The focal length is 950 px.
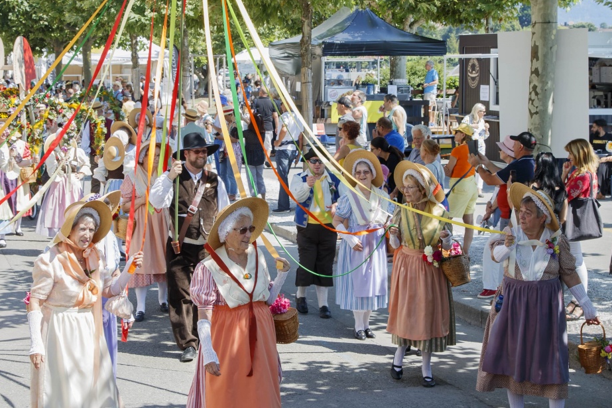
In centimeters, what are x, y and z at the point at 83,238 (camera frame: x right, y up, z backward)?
(-135, -21, -573)

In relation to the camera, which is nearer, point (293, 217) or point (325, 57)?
point (293, 217)

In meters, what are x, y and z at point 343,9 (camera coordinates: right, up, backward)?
(0.84, 4.39, -21.53)

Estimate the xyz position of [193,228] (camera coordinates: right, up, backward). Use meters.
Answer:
(-0.98, -0.21, -8.22)

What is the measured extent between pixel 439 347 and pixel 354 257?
171 centimetres

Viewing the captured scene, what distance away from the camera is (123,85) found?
132 ft

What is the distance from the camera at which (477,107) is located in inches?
651

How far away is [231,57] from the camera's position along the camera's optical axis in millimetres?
7222

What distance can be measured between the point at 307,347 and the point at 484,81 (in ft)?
47.9

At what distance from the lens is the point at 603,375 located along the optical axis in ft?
26.4

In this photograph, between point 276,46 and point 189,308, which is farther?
point 276,46

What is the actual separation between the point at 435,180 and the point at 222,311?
2.99 m

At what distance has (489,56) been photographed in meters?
20.3

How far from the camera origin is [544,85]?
10394 millimetres

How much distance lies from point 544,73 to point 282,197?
6.74m

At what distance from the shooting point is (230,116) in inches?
659

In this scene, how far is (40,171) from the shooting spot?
14.0 meters

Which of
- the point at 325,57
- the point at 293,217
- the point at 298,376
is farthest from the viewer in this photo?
the point at 325,57

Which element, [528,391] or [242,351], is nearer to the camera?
[242,351]

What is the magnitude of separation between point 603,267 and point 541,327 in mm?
5378

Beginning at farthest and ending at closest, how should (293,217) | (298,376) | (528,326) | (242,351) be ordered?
(293,217) > (298,376) > (528,326) > (242,351)

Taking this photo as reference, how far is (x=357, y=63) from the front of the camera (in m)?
41.3

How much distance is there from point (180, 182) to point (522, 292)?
3091mm
